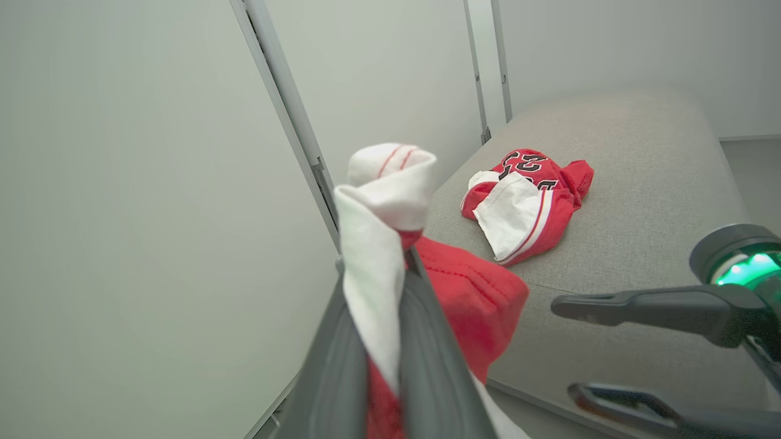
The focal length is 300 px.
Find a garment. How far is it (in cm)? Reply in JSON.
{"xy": [525, 196], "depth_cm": 44.6}
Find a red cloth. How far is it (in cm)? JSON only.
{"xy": [481, 291], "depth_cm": 10.2}
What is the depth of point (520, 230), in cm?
42.5
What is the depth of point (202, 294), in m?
0.543
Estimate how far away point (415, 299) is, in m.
0.070
